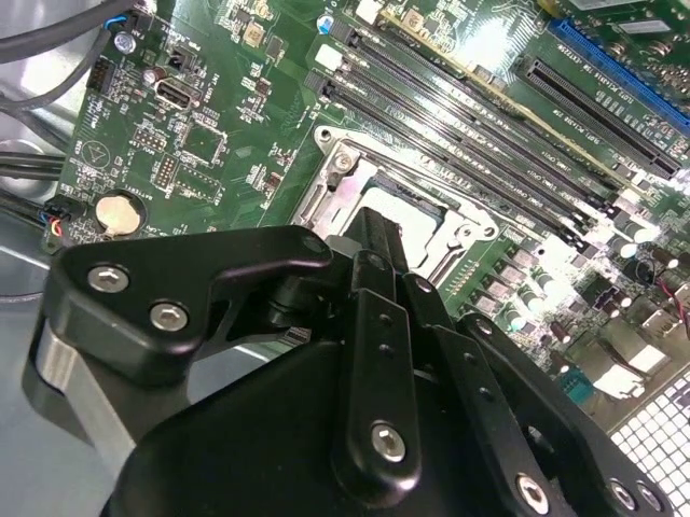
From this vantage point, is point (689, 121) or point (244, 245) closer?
point (244, 245)

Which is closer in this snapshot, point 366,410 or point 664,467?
point 366,410

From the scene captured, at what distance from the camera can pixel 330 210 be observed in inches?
7.97

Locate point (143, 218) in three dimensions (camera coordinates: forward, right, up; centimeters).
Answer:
(20.5, -9.6, 1.8)

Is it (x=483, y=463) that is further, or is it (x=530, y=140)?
(x=530, y=140)

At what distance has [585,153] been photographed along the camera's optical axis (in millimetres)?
201

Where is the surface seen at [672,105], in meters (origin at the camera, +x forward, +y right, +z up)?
(0.180, 0.140, 0.065)

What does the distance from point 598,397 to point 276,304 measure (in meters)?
0.233

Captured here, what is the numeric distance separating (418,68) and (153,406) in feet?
0.539

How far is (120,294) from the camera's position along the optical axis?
69 millimetres

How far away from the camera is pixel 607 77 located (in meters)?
0.186

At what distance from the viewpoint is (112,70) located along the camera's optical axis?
17.7cm

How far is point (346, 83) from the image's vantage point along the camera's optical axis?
0.592 ft

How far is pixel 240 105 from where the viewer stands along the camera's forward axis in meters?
0.186

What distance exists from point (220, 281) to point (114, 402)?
0.029m

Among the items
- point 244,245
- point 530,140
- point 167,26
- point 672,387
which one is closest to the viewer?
point 244,245

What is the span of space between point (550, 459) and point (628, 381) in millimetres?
176

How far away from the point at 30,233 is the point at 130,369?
0.661 feet

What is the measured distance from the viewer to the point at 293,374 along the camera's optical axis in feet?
0.252

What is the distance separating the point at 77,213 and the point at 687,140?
291 millimetres

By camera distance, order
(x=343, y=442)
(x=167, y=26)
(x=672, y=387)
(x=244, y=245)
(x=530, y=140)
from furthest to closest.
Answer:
(x=672, y=387), (x=530, y=140), (x=167, y=26), (x=244, y=245), (x=343, y=442)

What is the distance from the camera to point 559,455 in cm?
9.1

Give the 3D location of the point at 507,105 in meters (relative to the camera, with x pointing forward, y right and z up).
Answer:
(0.189, 0.073, 0.067)
